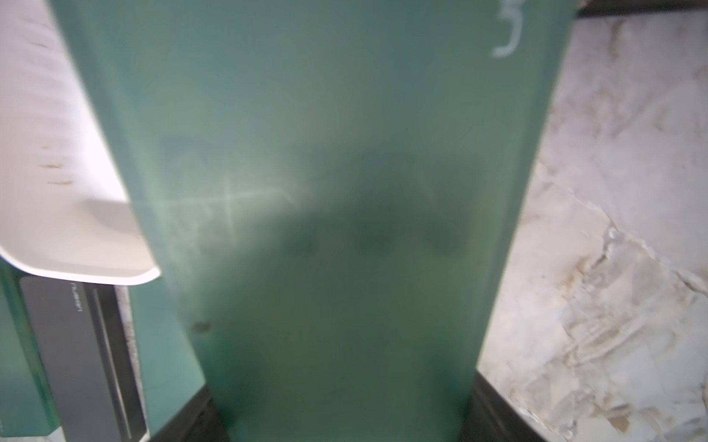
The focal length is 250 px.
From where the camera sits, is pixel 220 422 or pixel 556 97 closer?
pixel 220 422

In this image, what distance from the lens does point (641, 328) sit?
22.3cm

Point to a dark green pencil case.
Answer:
(326, 172)

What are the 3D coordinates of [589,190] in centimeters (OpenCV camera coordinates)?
(20.3, -2.3, 20.9)

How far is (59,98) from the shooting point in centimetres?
21.9

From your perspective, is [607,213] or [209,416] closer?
[209,416]

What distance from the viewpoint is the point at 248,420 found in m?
0.058

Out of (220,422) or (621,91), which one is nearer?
(220,422)

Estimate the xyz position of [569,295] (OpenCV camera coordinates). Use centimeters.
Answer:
(20.0, 6.4, 22.4)

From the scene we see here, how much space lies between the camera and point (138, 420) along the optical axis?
27.4 centimetres

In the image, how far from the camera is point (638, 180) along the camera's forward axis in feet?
0.670

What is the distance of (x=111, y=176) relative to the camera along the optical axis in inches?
9.40

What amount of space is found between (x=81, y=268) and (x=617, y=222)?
0.438m

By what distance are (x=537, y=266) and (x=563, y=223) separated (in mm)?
40

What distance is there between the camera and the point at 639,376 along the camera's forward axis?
0.230 metres

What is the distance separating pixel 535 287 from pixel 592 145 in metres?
0.120

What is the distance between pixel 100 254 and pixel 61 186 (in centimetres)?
7.3

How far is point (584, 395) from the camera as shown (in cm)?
23.7
